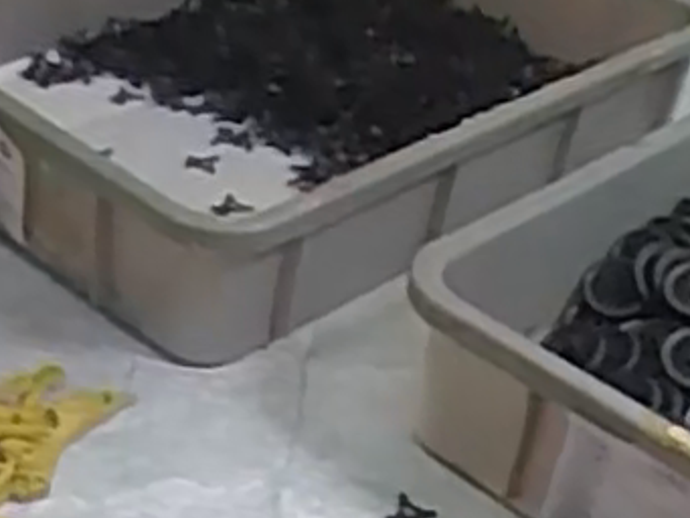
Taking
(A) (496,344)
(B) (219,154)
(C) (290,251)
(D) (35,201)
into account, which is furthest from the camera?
(B) (219,154)

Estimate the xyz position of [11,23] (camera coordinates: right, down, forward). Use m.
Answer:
(-0.250, -0.176, 1.059)

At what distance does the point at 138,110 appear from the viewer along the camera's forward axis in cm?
101.8

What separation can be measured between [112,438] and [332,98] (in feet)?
1.303

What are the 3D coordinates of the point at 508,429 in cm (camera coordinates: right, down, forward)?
(7.7, 8.0, 66.4)

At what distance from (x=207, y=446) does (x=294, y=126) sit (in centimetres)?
34.9

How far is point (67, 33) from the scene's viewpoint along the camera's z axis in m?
1.073

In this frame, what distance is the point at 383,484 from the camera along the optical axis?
69.4 cm

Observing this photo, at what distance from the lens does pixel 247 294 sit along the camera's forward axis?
76.0cm

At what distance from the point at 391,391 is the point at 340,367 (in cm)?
3.3

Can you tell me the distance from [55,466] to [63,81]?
437 millimetres

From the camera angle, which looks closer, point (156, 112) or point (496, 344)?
point (496, 344)

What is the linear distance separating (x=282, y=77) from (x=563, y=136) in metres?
0.257

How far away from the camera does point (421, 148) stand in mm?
792

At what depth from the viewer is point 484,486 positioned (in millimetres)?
698

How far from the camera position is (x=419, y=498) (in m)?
0.692

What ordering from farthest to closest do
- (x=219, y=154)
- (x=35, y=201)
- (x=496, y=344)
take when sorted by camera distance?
(x=219, y=154) → (x=35, y=201) → (x=496, y=344)

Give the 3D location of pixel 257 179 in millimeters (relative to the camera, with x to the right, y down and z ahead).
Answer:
(-60, -55, 970)

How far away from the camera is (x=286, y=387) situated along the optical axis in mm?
754

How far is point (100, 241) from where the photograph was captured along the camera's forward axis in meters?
0.770

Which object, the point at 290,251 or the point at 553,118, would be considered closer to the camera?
the point at 290,251

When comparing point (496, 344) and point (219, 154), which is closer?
point (496, 344)

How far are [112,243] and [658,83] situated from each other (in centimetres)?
44.7
